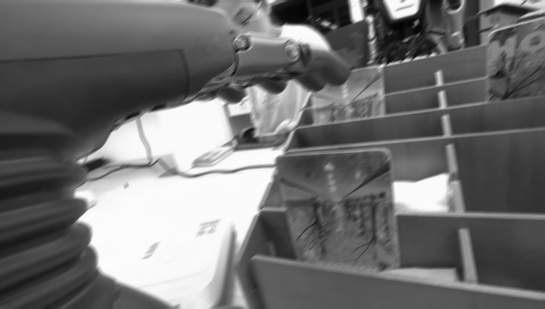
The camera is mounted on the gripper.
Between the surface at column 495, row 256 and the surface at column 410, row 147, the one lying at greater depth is the surface at column 410, row 147.
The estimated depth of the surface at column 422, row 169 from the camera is sixteen centimetres.
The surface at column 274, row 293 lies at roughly fourteen centimetres from the camera.
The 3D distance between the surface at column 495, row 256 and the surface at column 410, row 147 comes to seven centimetres.
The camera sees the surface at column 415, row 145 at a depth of sixteen centimetres.
